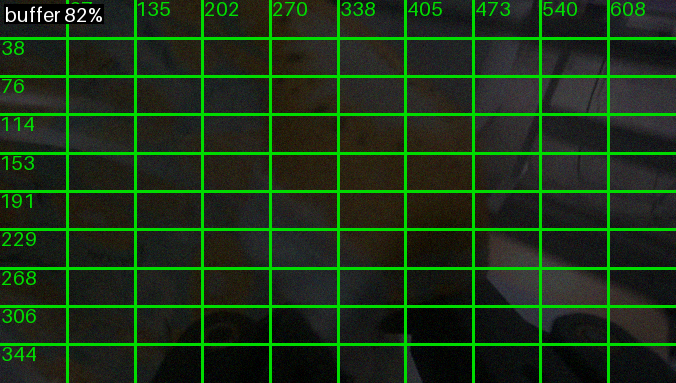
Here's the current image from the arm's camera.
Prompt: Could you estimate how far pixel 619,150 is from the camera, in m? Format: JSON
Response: {"result_m": 1.39}

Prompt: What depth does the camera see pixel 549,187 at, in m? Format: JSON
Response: {"result_m": 1.60}

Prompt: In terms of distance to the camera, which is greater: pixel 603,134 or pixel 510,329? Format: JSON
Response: {"result": "pixel 603,134"}

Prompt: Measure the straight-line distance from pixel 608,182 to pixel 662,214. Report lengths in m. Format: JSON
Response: {"result_m": 0.24}

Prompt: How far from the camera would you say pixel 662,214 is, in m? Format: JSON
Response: {"result_m": 1.48}

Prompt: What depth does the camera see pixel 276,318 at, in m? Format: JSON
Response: {"result_m": 0.07}

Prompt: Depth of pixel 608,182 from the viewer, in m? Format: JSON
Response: {"result_m": 1.65}

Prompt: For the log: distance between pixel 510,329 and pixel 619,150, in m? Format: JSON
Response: {"result_m": 1.74}

